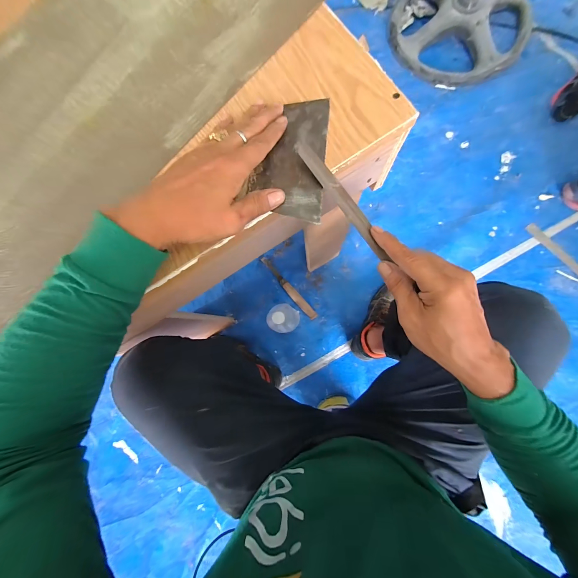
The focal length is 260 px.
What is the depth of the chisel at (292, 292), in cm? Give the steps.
Edges: (261, 258), (315, 318)
Physical span ~ 27.7 cm
Span in pixels = sqrt((315 - 261)**2 + (318 - 258)**2) = 81 px
Depth = focal length * physical span / span in pixels = 260 * 27.7 / 81 = 88.9 cm
